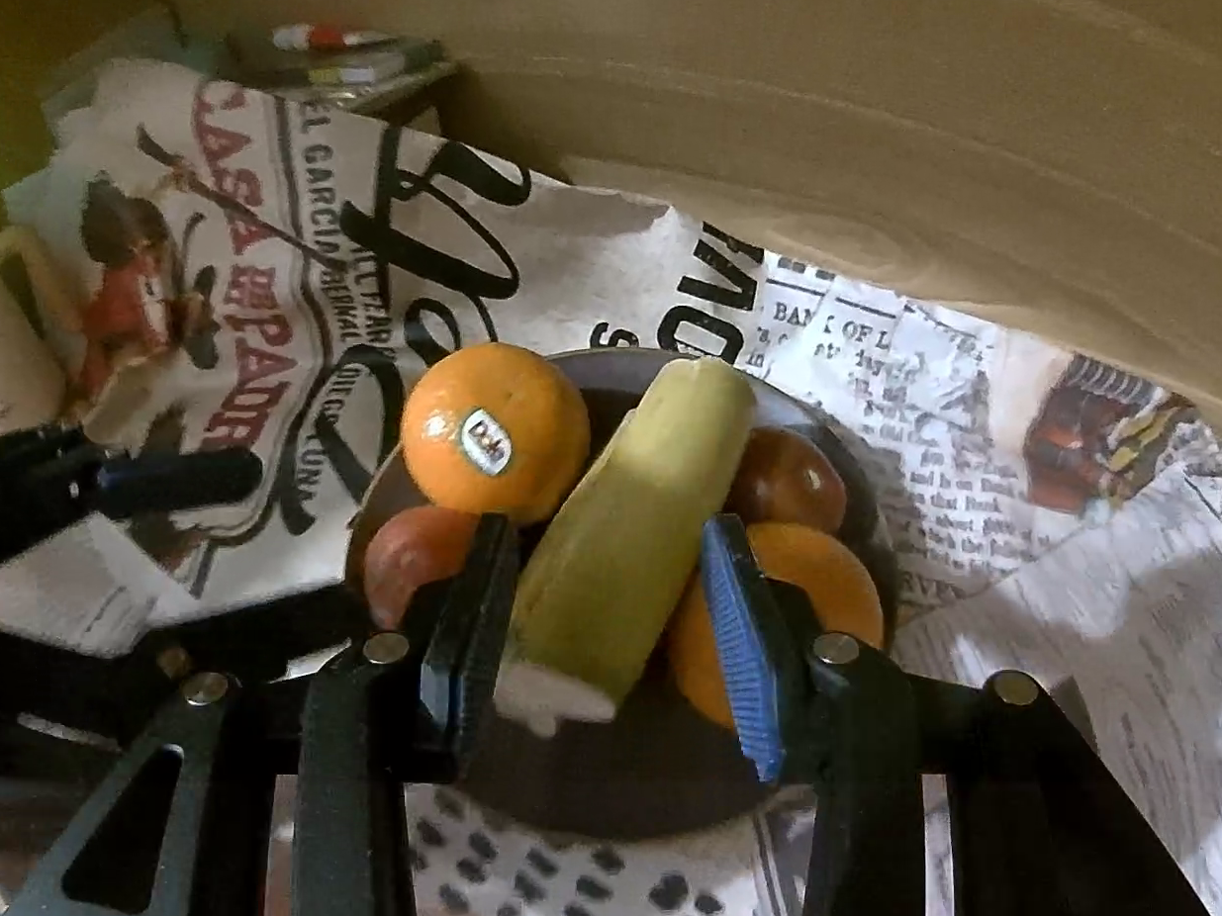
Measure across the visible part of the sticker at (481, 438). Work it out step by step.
True size ≈ 2.0 cm
Endpoints: (464, 421), (508, 465)
Size in pixels = sqrt((508 - 464)^2 + (465 - 421)^2) = 62 px
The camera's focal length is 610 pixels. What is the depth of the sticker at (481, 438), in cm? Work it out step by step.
Depth = focal length * true size / size in pixels = 610 * 2.0 / 62 = 19.7 cm
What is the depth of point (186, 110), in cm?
21.3
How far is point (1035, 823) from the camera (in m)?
0.043
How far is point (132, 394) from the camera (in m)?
0.270
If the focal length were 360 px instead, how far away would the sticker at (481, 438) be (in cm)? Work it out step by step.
Depth = focal length * true size / size in pixels = 360 * 2.0 / 62 = 11.6 cm
